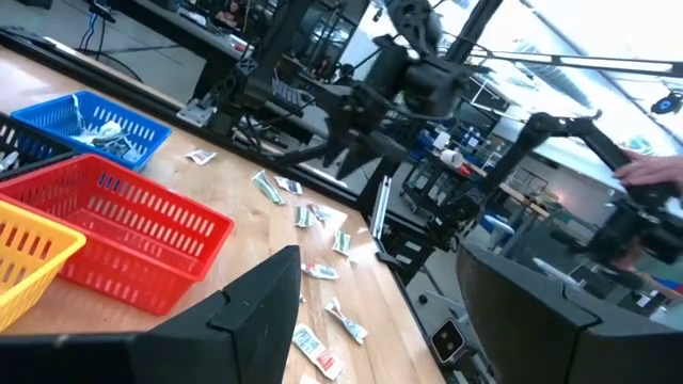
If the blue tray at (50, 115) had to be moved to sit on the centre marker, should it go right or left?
Right
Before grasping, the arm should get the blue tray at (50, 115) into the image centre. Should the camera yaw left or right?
Left
